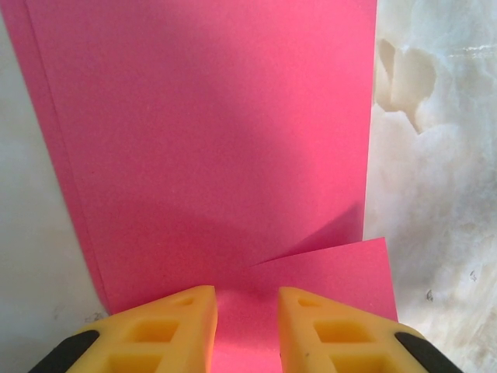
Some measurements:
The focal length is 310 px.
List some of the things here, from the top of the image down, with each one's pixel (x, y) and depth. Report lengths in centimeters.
1. red paper sheet: [198, 141]; 7.8 cm
2. red paper sheet: [358, 275]; 12.3 cm

